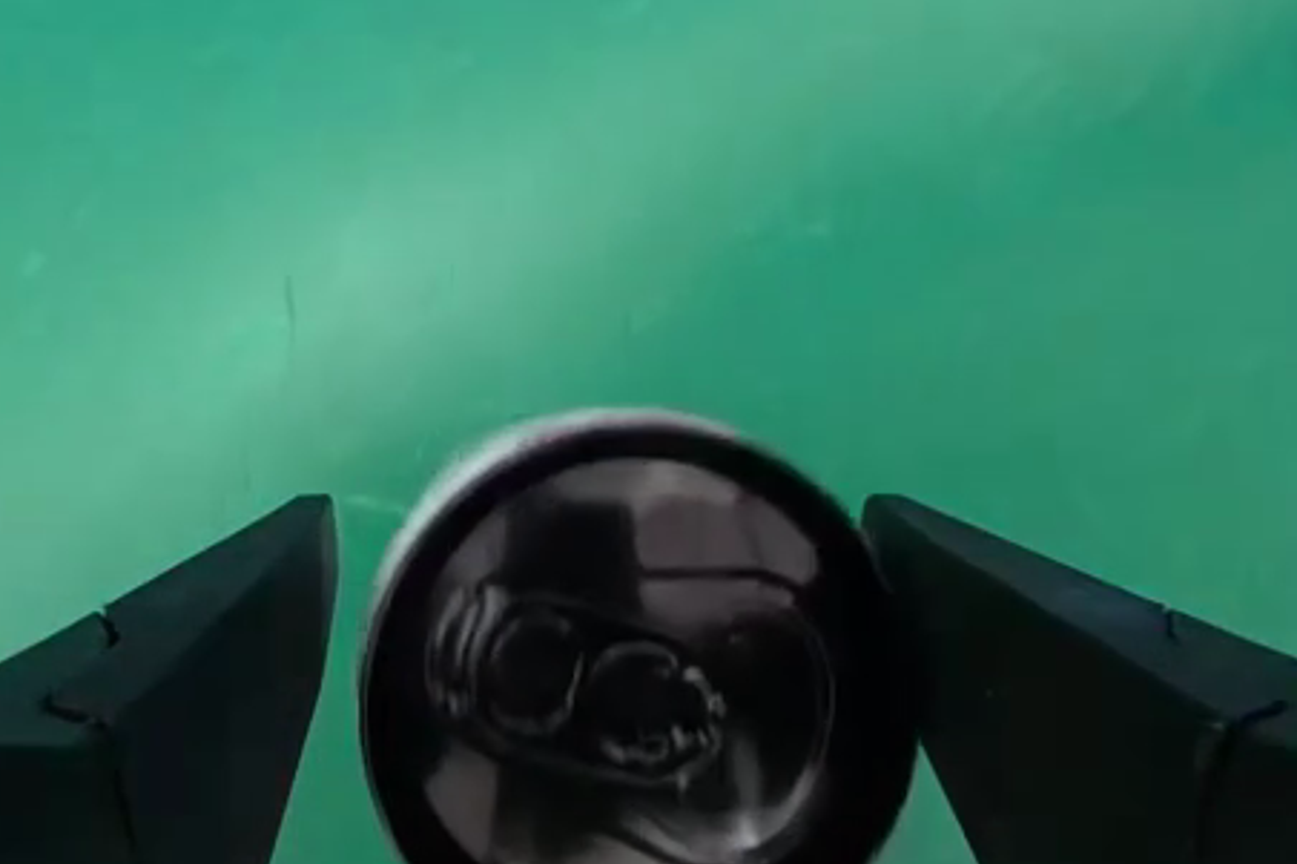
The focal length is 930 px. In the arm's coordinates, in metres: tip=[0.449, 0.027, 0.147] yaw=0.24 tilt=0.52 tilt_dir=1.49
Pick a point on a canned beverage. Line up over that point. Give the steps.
Canned beverage: at (635, 713)
Going straight down, the gripper lands at: (599, 538)
Gap right in the image ≈ -0.001 m
Gap up in the image ≈ -0.016 m
Image right, in the arm's axes = (cos(yaw), sin(yaw)) = (cos(0.24), sin(0.24)) = (0.971, 0.238)
Image up, in the arm's axes = (-sin(yaw), cos(yaw)) = (-0.238, 0.971)
Move = gap right · image right + gap up · image up = -0.001 · (0.971, 0.238) + (-0.016) · (-0.238, 0.971) = (0.003, -0.016) m
Target = tip + move = (0.449, 0.027) + (0.003, -0.016) = (0.452, 0.011) m
Distance to move = √(0.003² + (-0.016)²) = 0.016 m
Lined up already (within 0.02 m)? 0.016 < 0.02, so yes
